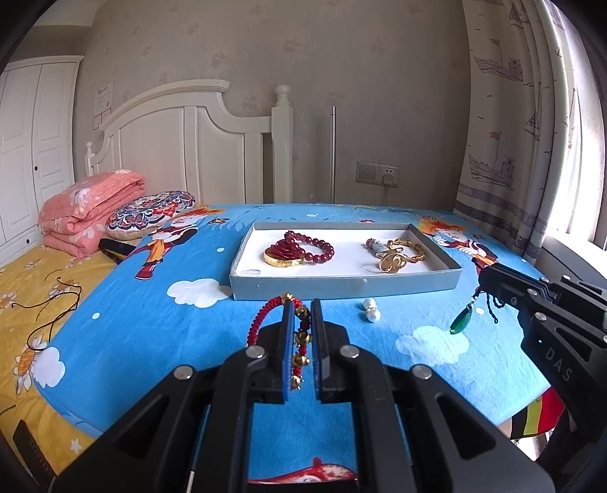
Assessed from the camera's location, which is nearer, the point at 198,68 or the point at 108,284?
the point at 108,284

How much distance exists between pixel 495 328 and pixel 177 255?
469 millimetres

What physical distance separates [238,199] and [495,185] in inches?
38.45

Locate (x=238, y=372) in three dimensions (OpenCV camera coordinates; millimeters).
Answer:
(-21, 40, 66)

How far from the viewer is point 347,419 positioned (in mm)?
132

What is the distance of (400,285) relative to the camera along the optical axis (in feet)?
0.840

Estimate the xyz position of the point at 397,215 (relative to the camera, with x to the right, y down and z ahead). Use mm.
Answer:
(241, -86, 560)

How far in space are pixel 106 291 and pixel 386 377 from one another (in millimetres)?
360

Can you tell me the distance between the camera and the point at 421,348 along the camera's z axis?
0.188 m

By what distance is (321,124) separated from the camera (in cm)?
83.7

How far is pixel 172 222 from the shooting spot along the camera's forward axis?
47.6cm

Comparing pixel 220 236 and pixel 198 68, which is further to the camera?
pixel 198 68

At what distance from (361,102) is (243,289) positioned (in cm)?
86.3

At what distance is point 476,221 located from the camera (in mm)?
563

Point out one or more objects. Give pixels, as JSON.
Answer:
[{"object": "dark-corded green pendant", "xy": [460, 324]}, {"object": "red cord bracelet", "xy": [297, 333]}]

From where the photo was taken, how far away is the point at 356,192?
3.033ft

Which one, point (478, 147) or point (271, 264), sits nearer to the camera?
point (271, 264)

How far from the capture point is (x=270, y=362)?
0.255 feet
